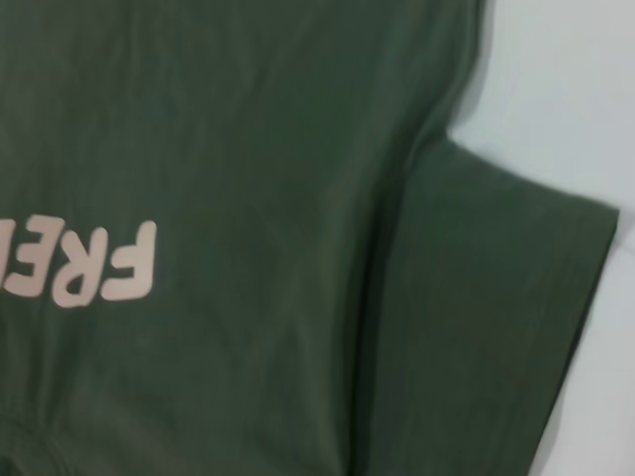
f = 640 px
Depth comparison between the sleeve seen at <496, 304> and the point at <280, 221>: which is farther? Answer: The point at <280, 221> is more distant.
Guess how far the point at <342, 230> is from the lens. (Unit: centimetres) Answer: Around 33.1 cm.
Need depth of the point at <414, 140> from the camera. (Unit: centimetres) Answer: That's 33.7 cm.
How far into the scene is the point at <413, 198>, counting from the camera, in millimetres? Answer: Somewhere near 326 mm.
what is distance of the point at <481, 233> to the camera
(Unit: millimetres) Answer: Roughly 305 mm from the viewpoint.
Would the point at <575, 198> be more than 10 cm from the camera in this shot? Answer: yes
